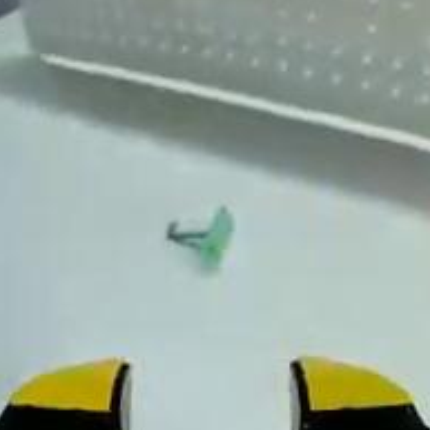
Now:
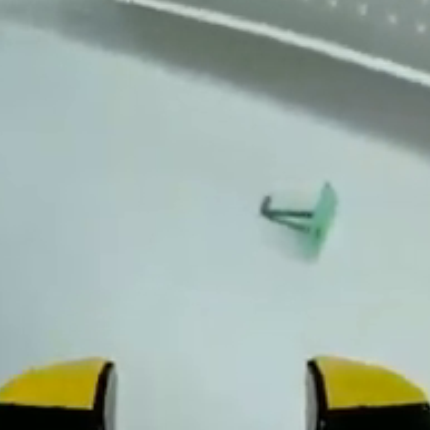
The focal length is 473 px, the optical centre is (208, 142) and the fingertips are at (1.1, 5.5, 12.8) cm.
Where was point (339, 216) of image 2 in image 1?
[236, 235]
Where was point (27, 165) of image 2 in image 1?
out of view
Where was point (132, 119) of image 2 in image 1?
[59, 167]
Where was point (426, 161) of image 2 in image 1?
[313, 186]
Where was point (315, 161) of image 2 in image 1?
[214, 193]
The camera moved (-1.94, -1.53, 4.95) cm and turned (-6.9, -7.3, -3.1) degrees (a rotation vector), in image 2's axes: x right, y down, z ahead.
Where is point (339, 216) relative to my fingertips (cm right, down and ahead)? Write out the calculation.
Same point in image 1: (236, 235)
Lens distortion: too large to triangulate
Depth ≈ 26.9 cm
Right of the camera ≈ 7.7 cm
Down from the camera ≈ 4.4 cm
From the fingertips = (right, down, depth) − fingertips = (7.7, 4.4, 26.9) − (1.1, 5.5, 12.8) = (6.6, -1.1, 14.1) cm
Between the fingers? no
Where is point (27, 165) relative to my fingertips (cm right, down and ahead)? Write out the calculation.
Same point in image 1: out of view, so can't triangulate
Depth ≈ 33.0 cm
Right of the camera ≈ -13.3 cm
Down from the camera ≈ 1.7 cm
From the fingertips = (right, down, depth) − fingertips = (-13.3, 1.7, 33.0) − (1.1, 5.5, 12.8) = (-14.4, -3.8, 20.2) cm
Between the fingers? no
